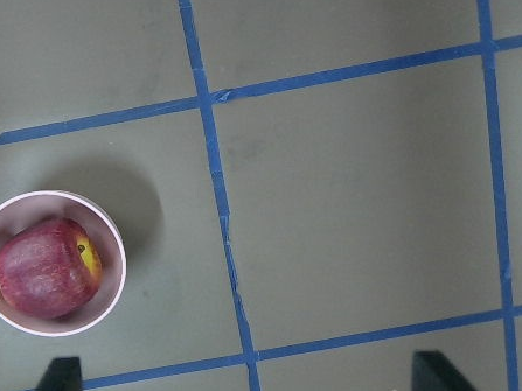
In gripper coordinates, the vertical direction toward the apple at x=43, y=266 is down.
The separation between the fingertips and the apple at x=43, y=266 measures 30 cm.
